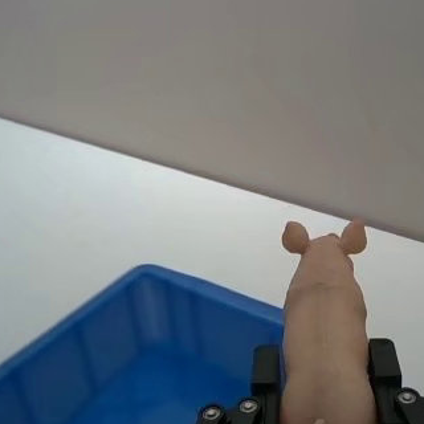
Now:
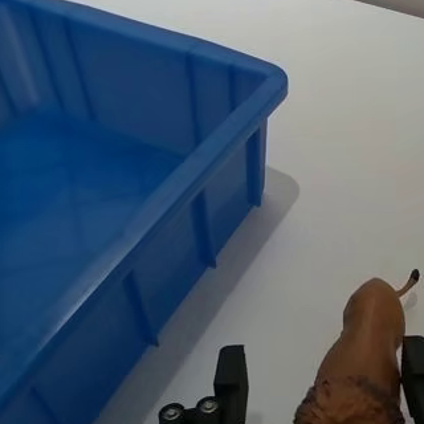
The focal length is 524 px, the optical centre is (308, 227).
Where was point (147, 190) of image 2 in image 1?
hidden
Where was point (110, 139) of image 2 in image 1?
[212, 373]
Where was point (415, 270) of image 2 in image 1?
out of view
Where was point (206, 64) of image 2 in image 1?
hidden
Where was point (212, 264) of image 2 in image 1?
out of view
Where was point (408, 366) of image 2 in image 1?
on the gripper
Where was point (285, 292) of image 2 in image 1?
out of view
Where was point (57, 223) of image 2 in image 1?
out of view
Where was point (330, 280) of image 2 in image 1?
out of view
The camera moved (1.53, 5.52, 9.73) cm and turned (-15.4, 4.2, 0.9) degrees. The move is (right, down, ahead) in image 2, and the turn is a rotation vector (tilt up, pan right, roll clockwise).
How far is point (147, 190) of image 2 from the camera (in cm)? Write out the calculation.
Match in image 1: hidden, so can't triangulate
Depth by eye ≈ 27.9 cm
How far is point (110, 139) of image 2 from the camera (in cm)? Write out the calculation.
Match in image 1: (212, 373)
Lens distortion: small
With the camera's turn undone = (212, 373) rotated by (15.4, -4.2, -0.9) degrees = (177, 231)
Shift in y = 231 - 139 = 92 px
Pixels from centre = 231 - 227 = 4 px
Depth = (focal length * move down - pixels from centre * move ahead) / shift = (524 * 5.52 - 4 * 9.73) / 92 = (2892.48 - 38.92) / 92 = 2853.56 / 92 = 31.0 cm
